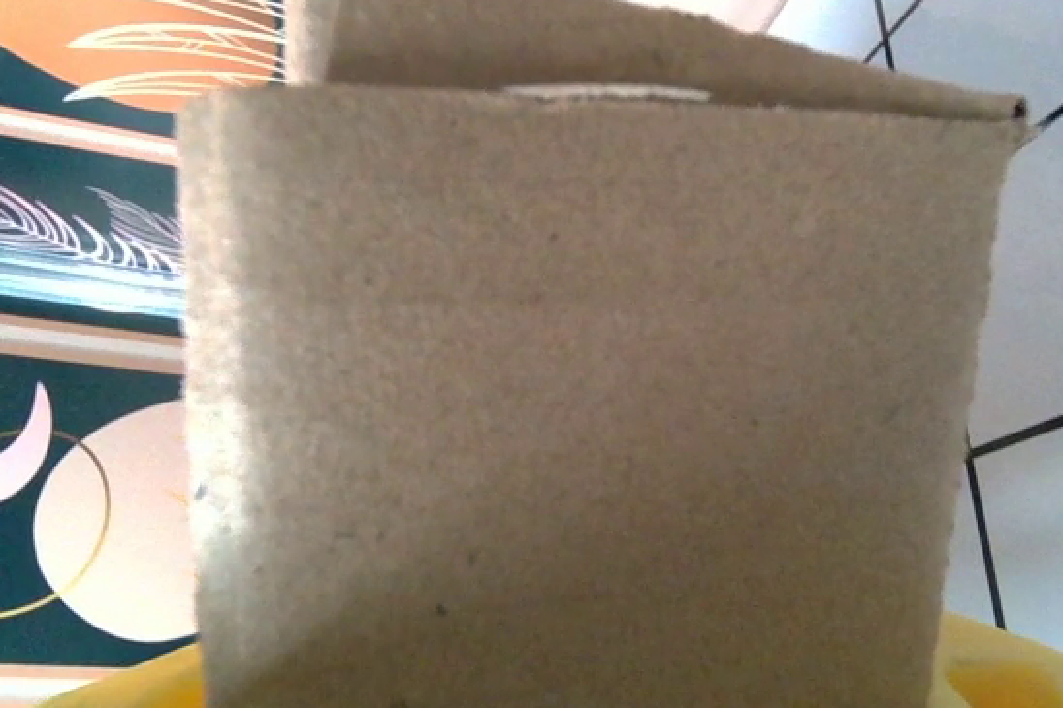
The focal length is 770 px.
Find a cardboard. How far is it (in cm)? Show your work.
Location: (580, 392)
Edges: (188, 354), (954, 486)
Span in pixels = √((954 - 188)² + (486 - 354)²) = 777 px
True span ≈ 5.7 cm
Depth = focal length × true span / span in pixels = 770 × 5.7 / 777 = 5.6 cm
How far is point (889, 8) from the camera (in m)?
0.355
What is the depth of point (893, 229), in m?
0.054
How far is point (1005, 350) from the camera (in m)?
0.264
